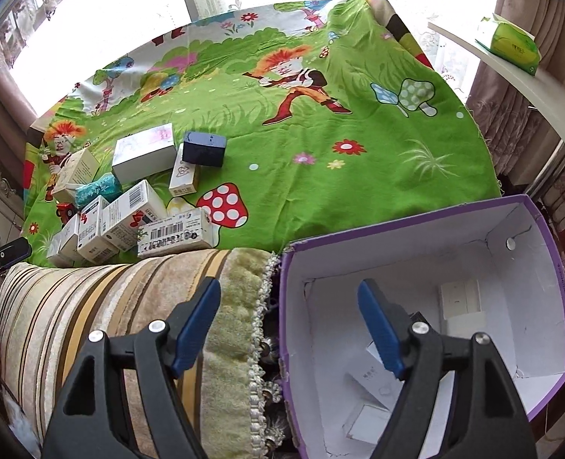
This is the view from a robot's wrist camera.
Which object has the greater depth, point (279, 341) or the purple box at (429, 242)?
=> the purple box at (429, 242)
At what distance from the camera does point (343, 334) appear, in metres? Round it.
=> ~0.24 metres
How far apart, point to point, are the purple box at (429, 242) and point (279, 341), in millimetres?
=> ~192 millimetres
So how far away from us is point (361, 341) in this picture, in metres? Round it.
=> ~0.23 metres
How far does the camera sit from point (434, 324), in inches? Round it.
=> ~9 inches
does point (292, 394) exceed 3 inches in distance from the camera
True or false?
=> true
